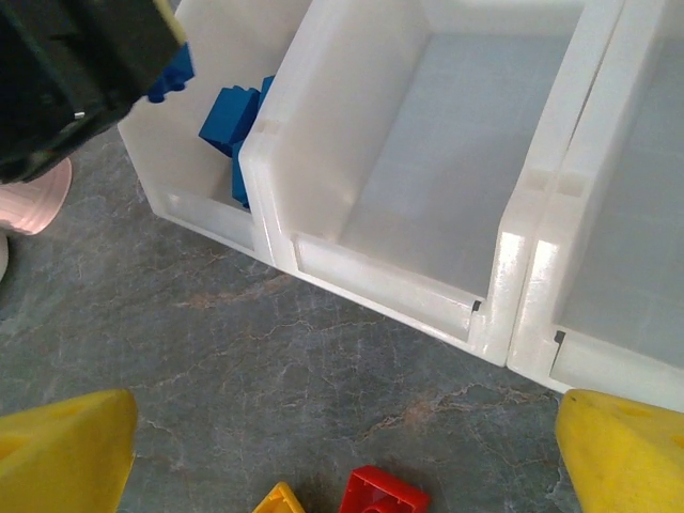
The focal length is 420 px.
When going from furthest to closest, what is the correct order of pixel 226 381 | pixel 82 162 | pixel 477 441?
pixel 82 162 → pixel 226 381 → pixel 477 441

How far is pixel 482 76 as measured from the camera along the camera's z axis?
0.23 metres

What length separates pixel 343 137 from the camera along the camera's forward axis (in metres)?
0.22

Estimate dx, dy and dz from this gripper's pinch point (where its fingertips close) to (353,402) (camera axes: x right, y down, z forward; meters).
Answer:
(0.003, 0.042, 0.122)

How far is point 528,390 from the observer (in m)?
0.18

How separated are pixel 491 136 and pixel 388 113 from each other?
0.196 feet

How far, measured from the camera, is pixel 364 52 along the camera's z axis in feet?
0.69

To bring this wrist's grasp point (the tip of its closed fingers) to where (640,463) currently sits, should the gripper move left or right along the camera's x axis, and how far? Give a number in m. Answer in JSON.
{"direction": "right", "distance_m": 0.048}

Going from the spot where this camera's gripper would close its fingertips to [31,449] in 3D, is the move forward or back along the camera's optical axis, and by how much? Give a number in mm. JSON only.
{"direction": "back", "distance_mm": 28}

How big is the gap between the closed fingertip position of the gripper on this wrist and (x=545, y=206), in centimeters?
8.1

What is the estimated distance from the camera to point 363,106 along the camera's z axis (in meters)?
0.22

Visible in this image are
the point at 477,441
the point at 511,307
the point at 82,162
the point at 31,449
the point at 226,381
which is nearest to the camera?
the point at 31,449

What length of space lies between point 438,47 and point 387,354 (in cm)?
18.2

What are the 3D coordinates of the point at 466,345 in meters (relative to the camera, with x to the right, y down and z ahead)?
(0.048, 0.037, 0.165)

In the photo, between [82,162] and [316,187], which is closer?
[316,187]

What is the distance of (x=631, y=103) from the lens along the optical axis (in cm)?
12.6

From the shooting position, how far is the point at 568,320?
7.05 inches

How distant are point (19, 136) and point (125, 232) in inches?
8.68

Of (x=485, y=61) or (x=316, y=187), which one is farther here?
(x=485, y=61)

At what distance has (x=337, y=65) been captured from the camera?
7.71 inches

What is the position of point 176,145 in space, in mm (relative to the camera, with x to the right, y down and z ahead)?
(-111, -70, 273)

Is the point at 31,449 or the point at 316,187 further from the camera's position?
the point at 316,187

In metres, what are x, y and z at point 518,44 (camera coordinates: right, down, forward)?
(0.094, -0.114, 0.227)

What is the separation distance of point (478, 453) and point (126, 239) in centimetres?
30.5

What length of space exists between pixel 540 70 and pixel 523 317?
146 millimetres

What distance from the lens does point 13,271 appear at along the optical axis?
0.41 metres

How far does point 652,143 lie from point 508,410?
0.14 metres
